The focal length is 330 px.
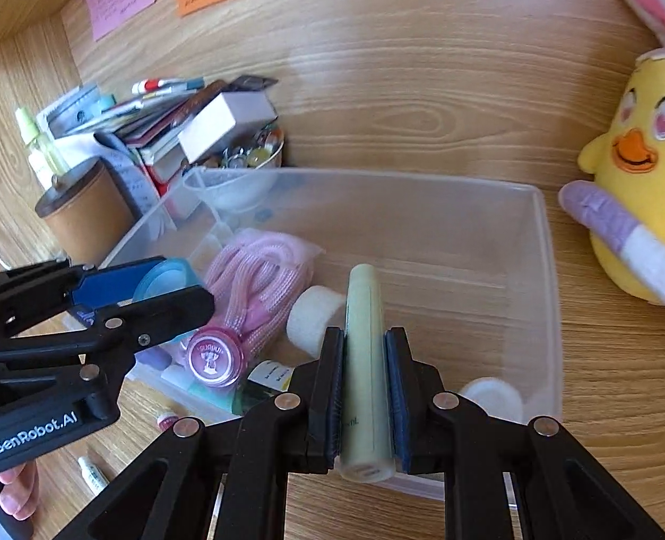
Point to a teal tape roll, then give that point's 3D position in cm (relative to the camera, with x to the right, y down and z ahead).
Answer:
[166, 278], at (-8.2, 0.5, 14.7)

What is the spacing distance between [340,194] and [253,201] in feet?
0.256

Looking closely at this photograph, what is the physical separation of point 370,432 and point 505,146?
10.86 inches

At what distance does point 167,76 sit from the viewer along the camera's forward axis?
1.027 ft

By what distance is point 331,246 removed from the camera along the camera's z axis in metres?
0.256

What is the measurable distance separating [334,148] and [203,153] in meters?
0.133

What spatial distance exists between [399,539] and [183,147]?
0.348m

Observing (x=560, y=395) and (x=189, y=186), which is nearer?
(x=560, y=395)

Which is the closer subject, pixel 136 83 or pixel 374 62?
pixel 374 62

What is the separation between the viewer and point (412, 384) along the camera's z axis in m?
0.087

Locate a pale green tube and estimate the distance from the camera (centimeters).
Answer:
[365, 331], 11.9 centimeters

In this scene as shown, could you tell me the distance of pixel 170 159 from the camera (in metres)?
0.294

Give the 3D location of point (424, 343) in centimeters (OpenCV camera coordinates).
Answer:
(5.5, 4.5, 19.0)

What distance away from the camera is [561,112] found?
0.208m

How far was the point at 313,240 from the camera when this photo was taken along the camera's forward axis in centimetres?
26.1

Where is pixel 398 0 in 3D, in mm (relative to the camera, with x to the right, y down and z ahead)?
(48, -216, 193)

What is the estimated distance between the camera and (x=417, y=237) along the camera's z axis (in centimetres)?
21.7

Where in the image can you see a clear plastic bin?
(548, 278)

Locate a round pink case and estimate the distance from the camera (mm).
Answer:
(214,356), 167 mm

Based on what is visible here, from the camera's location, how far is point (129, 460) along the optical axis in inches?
6.50

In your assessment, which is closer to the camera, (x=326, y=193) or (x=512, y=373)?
(x=512, y=373)

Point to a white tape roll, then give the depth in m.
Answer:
(314, 315), 0.172 m
